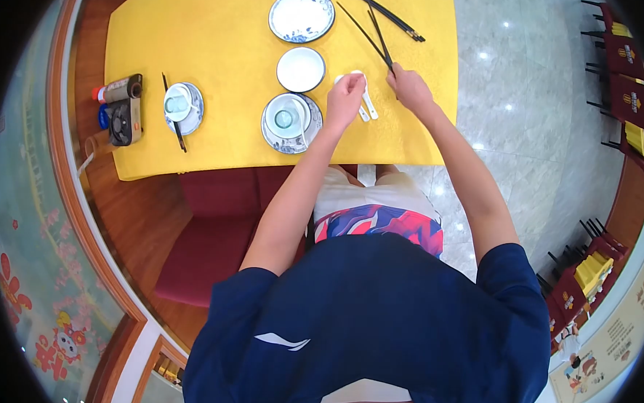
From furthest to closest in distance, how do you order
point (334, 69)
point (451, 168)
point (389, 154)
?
point (389, 154) → point (334, 69) → point (451, 168)

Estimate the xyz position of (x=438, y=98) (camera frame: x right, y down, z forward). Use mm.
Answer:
(307, -276, 491)

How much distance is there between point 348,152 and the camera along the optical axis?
58.7 centimetres

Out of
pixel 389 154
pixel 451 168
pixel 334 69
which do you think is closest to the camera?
pixel 451 168

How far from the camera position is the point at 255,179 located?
39.89 inches

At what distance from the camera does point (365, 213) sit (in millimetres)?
532

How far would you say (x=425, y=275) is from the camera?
9.98 inches

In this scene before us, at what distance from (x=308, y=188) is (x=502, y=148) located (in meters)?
1.586

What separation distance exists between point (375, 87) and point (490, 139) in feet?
4.005

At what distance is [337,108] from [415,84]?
0.584 ft

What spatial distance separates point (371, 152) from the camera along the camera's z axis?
579 mm

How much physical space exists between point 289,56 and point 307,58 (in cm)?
4.6

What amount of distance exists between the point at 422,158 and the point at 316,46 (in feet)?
1.359

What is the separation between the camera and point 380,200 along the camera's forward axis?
57.0 centimetres

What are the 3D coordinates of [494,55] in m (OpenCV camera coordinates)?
(1.139, -0.979, 0.901)

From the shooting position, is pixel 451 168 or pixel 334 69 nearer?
pixel 451 168

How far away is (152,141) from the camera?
0.587 m

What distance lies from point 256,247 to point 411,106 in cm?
40.2

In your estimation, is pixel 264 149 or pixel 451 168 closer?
pixel 451 168

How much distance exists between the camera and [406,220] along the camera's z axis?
49.6cm

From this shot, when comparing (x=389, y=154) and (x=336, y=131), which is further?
(x=389, y=154)

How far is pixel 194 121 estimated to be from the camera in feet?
1.815

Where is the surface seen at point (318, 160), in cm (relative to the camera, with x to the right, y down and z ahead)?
(-0.7, -7.3, 39.3)
